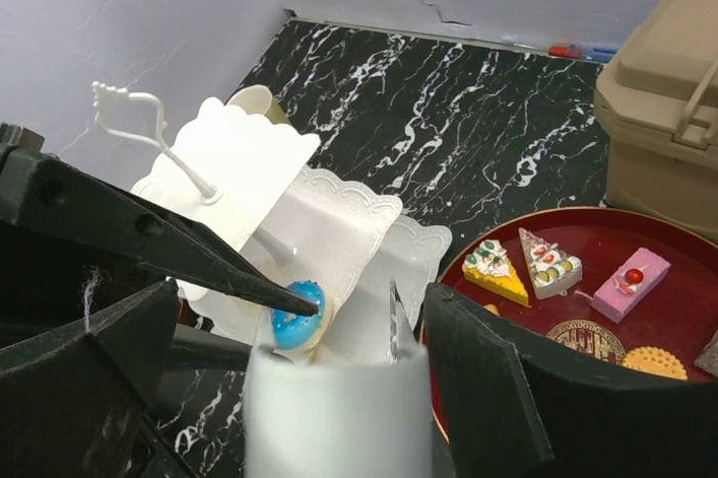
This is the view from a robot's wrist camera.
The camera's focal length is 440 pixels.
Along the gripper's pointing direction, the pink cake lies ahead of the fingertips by 14.0 centimetres.
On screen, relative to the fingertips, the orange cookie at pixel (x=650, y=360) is lower.
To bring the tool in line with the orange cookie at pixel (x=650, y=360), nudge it right.
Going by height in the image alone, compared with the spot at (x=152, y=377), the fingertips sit higher.
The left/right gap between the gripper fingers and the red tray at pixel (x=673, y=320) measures 33.4 centimetres right.
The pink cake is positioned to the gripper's right.
